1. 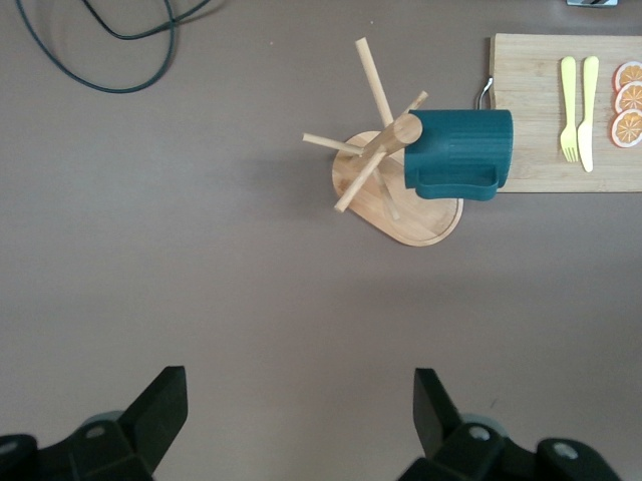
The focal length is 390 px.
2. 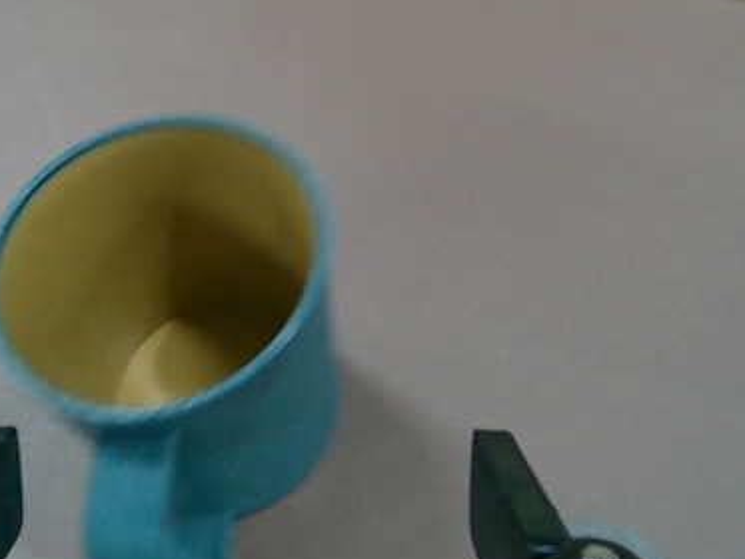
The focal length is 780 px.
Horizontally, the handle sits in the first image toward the right.
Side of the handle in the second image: left.
